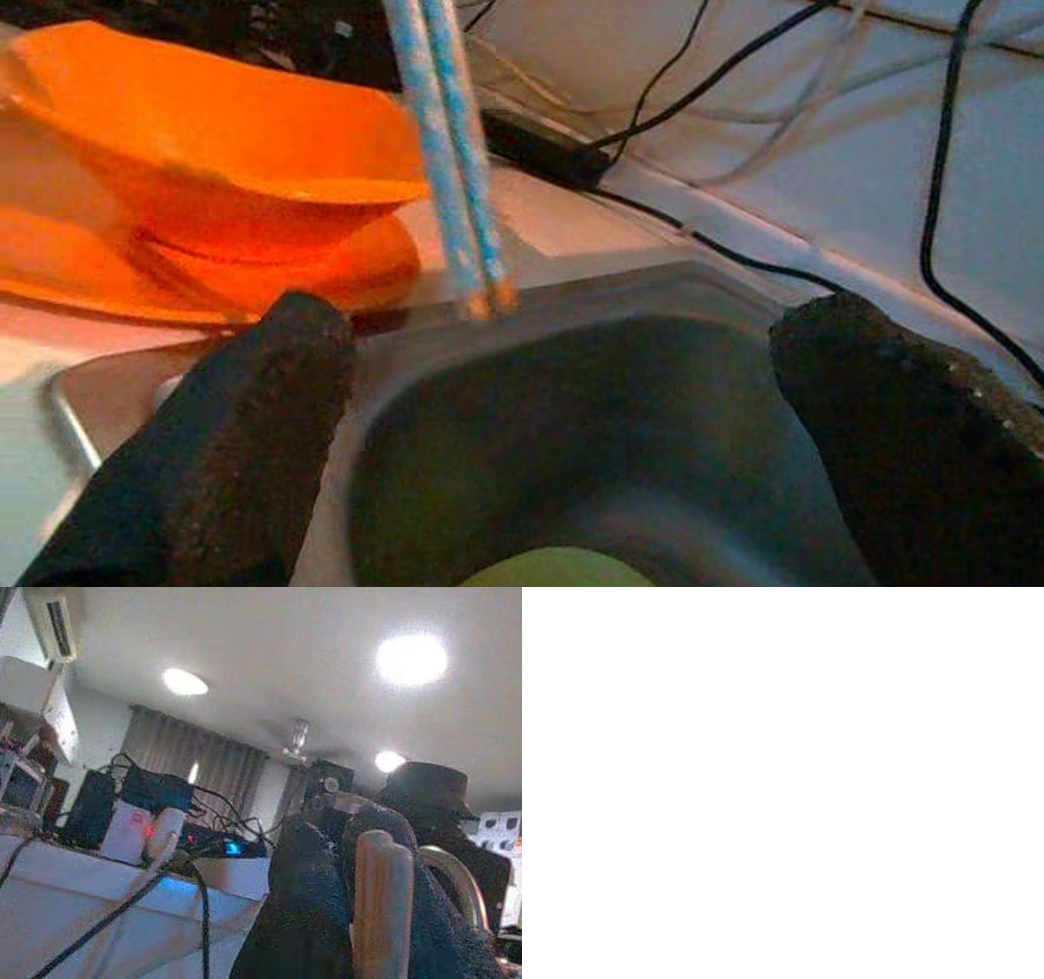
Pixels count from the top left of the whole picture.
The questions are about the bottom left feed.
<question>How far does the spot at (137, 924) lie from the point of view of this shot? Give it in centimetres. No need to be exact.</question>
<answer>50 centimetres or so.</answer>
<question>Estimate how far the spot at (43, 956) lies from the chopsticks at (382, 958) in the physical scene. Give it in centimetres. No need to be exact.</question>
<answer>That's roughly 49 centimetres.</answer>
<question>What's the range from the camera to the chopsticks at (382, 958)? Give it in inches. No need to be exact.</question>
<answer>That's 2 inches.</answer>
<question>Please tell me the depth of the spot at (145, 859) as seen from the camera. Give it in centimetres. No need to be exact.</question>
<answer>Around 55 centimetres.</answer>
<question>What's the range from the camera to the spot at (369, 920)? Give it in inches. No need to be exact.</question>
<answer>Roughly 2 inches.</answer>
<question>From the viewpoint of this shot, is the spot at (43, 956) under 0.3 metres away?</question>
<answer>no</answer>
